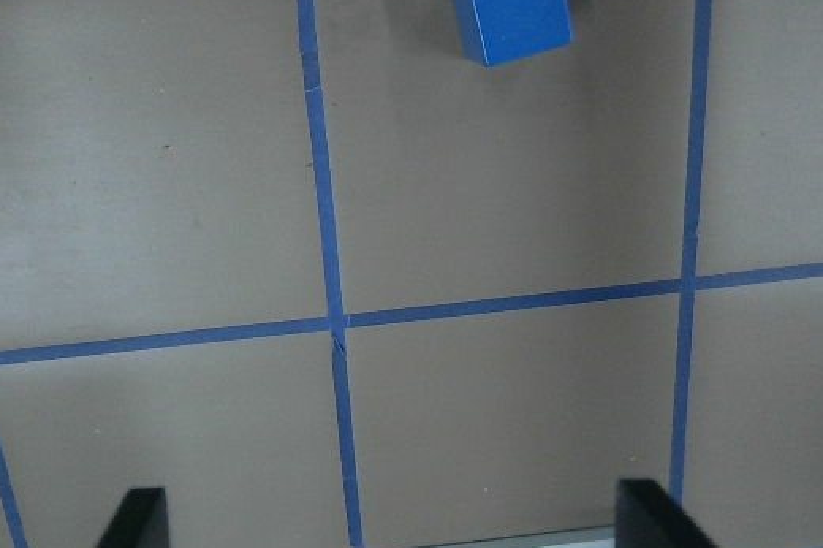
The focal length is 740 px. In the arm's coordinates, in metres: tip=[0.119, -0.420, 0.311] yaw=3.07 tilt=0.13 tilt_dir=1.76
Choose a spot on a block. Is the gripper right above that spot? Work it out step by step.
Block: pixel (510, 3)
Going straight down, the gripper lands at: (334, 207)
Gap right in the image ~ 0.095 m
Gap up in the image ~ 0.118 m
Image right, in the arm's axes = (cos(yaw), sin(yaw)) = (cos(3.07), sin(3.07)) = (-0.997, 0.072)
Image up, in the arm's axes = (-sin(yaw), cos(yaw)) = (-0.072, -0.997)
Move = gap right * image right + gap up * image up = 0.095 * (-0.997, 0.072) + 0.118 * (-0.072, -0.997) = (-0.103, -0.111) m
Goal = tip + move = (0.119, -0.420) + (-0.103, -0.111) = (0.016, -0.531) m
Length of the move = sqrt((-0.103)**2 + (-0.111)**2) = 0.151 m
Lined up (within 0.02 m)? 0.151 >= 0.02, so no
